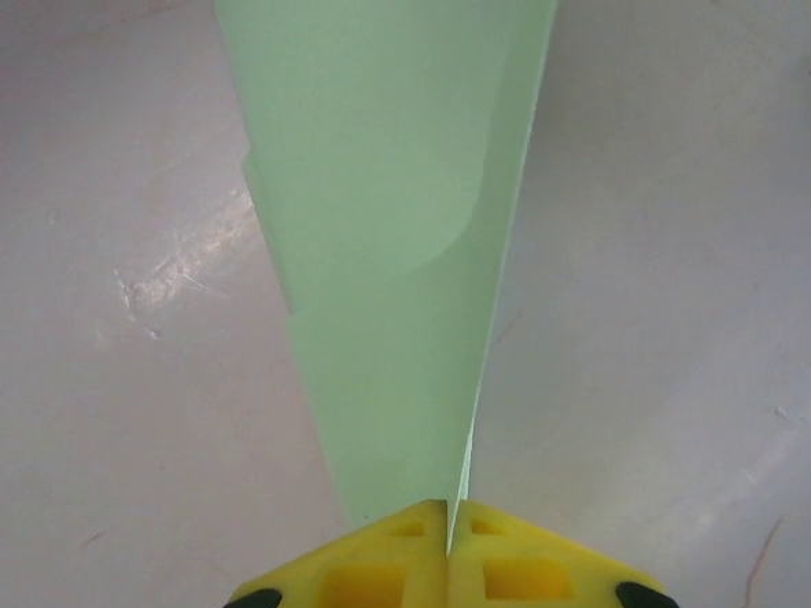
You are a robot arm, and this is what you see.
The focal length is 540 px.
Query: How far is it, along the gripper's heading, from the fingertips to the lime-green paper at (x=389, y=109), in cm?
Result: roughly 5.5 cm
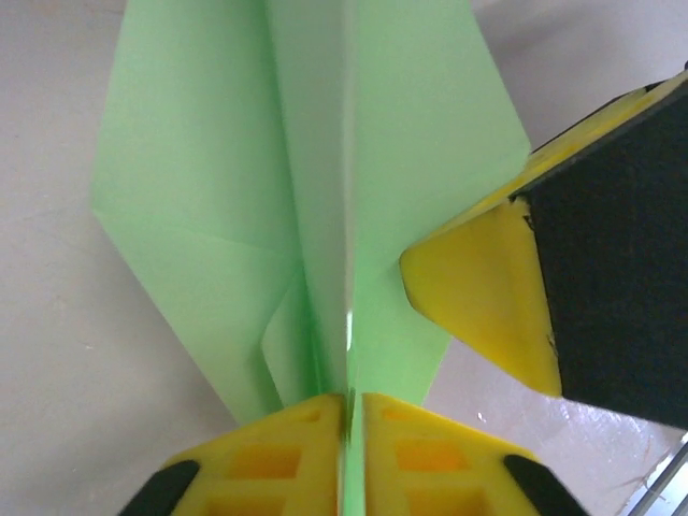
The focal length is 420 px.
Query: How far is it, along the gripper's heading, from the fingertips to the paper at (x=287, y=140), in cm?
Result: roughly 4.0 cm
